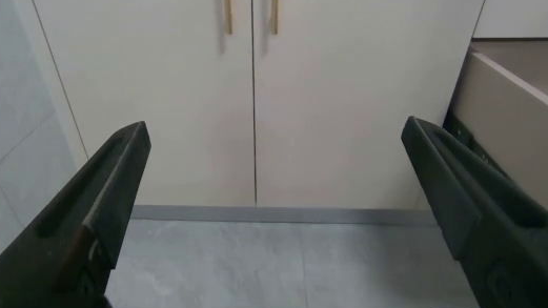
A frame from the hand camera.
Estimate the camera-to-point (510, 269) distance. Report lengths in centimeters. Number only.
7.7
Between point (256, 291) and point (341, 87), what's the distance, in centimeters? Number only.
52.3
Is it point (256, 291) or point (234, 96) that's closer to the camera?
point (234, 96)
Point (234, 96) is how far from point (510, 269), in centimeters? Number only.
66.3
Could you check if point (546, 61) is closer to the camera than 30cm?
No.
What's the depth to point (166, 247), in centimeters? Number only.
91.7
